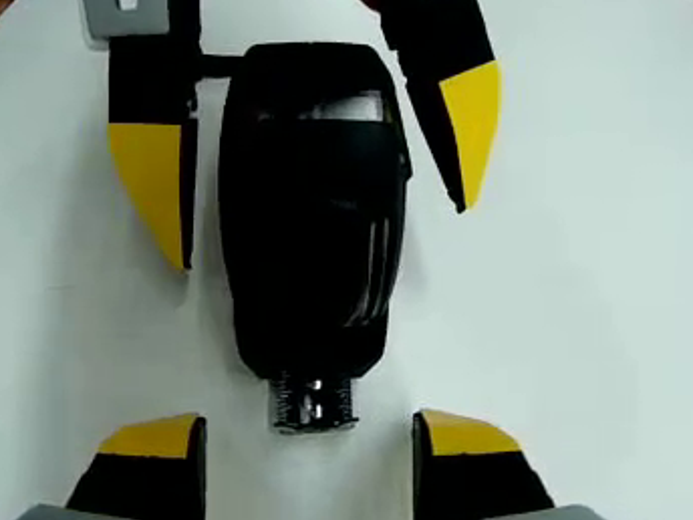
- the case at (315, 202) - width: 43 mm.
